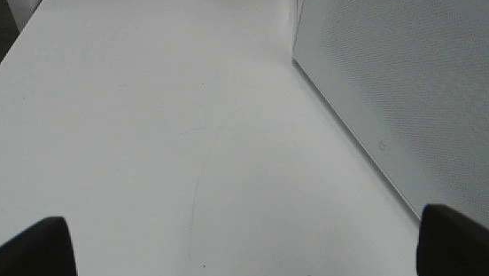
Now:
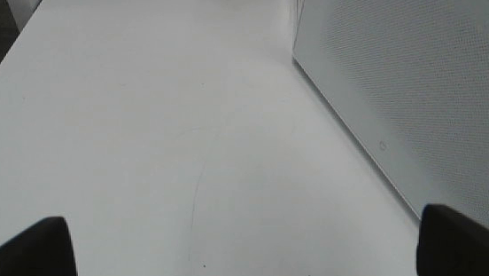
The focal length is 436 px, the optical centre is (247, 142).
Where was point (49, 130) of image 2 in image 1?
[49, 129]
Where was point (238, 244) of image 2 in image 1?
[238, 244]
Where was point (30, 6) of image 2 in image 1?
[30, 6]
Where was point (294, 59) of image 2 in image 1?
[294, 60]
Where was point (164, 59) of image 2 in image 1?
[164, 60]
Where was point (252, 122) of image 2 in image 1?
[252, 123]
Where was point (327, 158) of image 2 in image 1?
[327, 158]
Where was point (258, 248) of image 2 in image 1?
[258, 249]
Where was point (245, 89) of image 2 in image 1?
[245, 89]
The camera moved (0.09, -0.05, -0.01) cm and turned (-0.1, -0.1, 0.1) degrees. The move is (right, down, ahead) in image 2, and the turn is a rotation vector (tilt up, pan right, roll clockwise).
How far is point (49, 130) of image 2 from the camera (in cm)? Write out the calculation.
Match in image 1: (49, 129)
Lens distortion: small
Without the rotation = (49, 129) rotated by (0.1, 0.1, -0.1) degrees = (50, 129)
Parallax in x = 50 - 49 = 1 px, too small to triangulate
Depth by eye ≈ 46.3 cm
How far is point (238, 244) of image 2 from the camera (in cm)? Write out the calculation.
Match in image 1: (238, 244)
Lens distortion: small
Without the rotation = (238, 244) rotated by (0.1, 0.1, -0.1) degrees = (239, 243)
Parallax in x = 239 - 238 = 1 px, too small to triangulate
Depth by eye ≈ 39.7 cm
